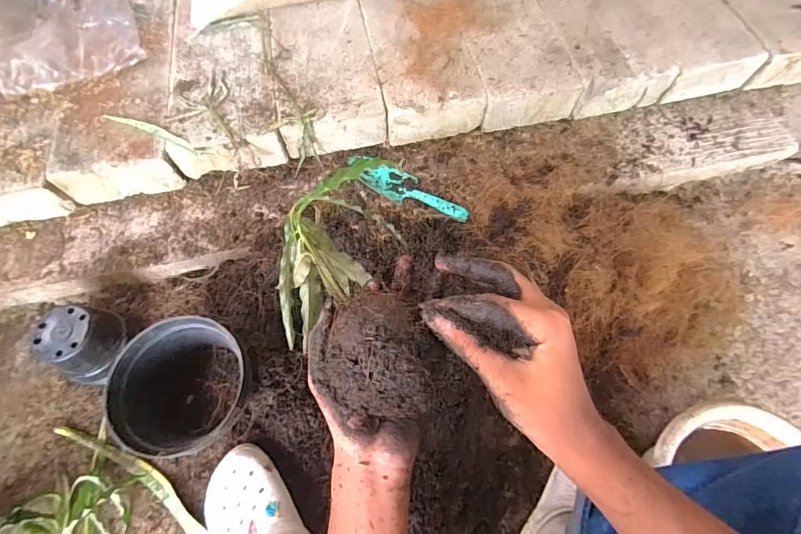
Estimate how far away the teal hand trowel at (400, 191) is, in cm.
81.6
